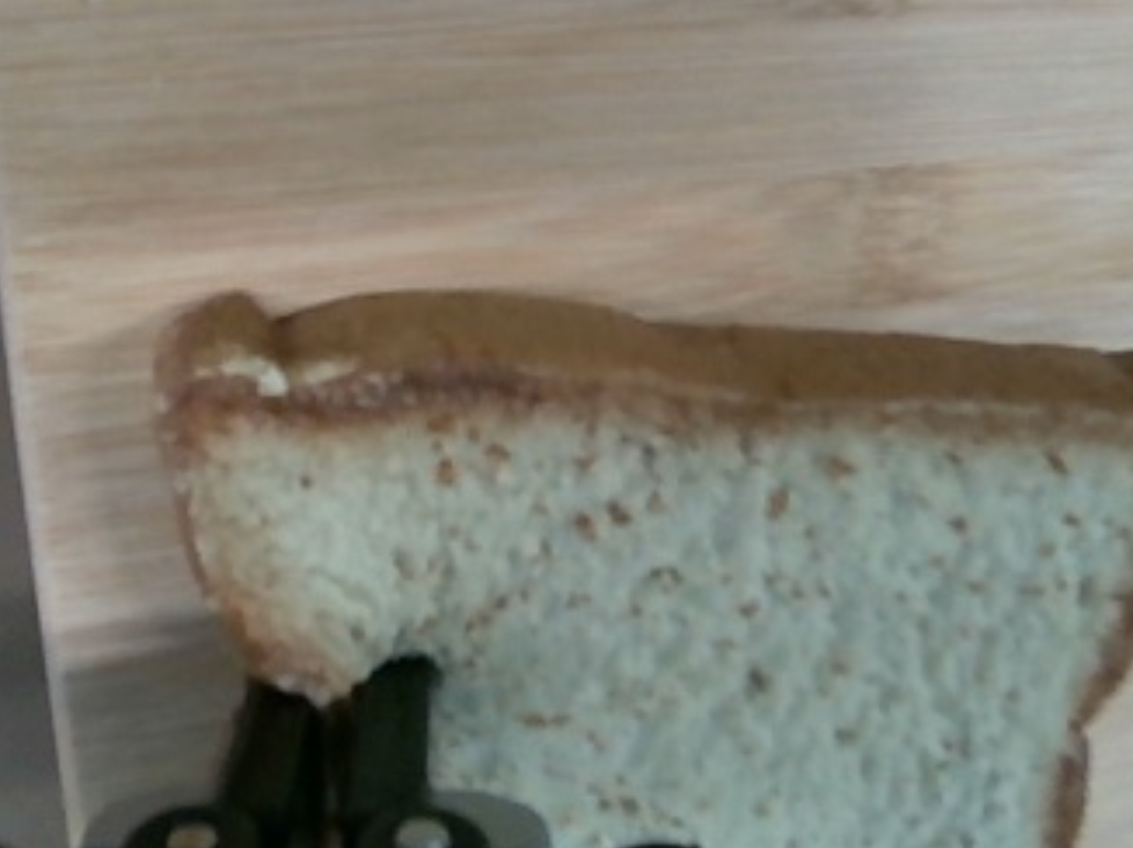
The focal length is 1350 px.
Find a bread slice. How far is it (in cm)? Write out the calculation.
Position in the image: (707, 599)
Edge pixels: (153, 366), (1107, 699)
Apparent span = sqrt((1107 - 153)^2 + (699 - 366)^2) = 1010 px
True span: about 12.2 cm
Distance from the camera = focal length * true span / apparent span = 1350 * 12.2 / 1010 = 16.3 cm
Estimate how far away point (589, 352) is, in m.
0.15
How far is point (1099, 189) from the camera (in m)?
0.18
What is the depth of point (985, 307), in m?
0.18
